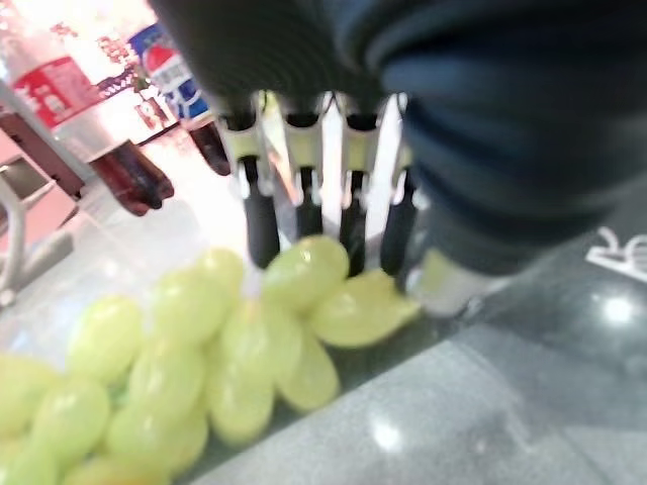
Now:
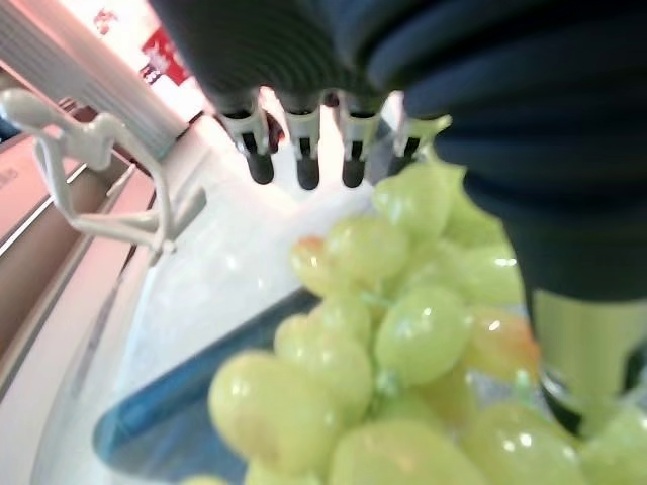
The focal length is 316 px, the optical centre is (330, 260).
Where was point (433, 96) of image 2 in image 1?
on the gripper
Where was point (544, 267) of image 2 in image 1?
on the gripper
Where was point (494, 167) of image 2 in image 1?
on the gripper
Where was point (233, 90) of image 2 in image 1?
on the gripper
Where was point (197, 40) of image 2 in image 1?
on the gripper
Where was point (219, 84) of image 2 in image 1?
on the gripper
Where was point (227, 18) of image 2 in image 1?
on the gripper
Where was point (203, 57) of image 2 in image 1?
on the gripper
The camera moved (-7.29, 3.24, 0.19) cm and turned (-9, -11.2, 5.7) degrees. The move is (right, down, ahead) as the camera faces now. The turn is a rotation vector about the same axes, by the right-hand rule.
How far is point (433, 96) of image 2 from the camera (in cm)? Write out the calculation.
Same point in image 1: it moves with the camera, so can't triangulate
Estimated depth ≈ 5.4 cm
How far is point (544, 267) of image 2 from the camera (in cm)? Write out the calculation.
Same point in image 1: it moves with the camera, so can't triangulate
Estimated depth ≈ 5.8 cm
